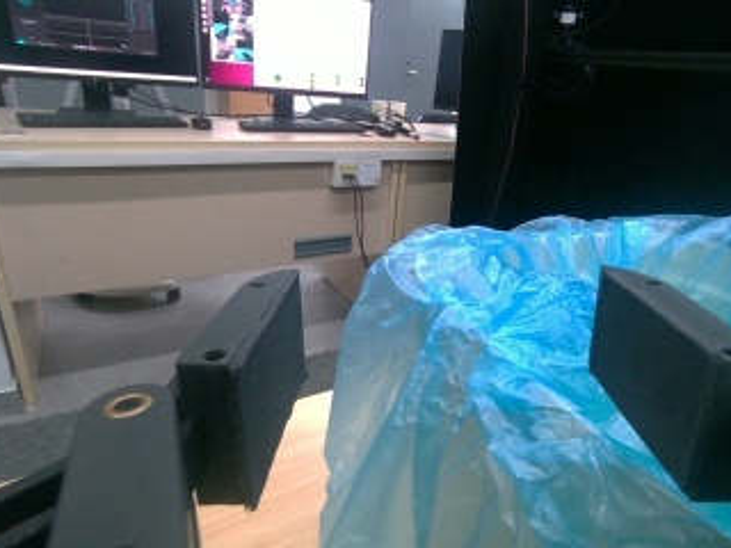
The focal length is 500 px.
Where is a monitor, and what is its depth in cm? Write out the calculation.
Pixel: (284, 49)
Edge pixels: (202, 59), (366, 59)
Apparent size = 366 − 202 = 164 px
True size ≈ 57.1 cm
Distance = focal length × true size / apparent size = 500 × 57.1 / 164 = 174.1 cm
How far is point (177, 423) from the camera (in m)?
0.07
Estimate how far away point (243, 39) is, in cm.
163.8
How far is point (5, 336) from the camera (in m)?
1.28
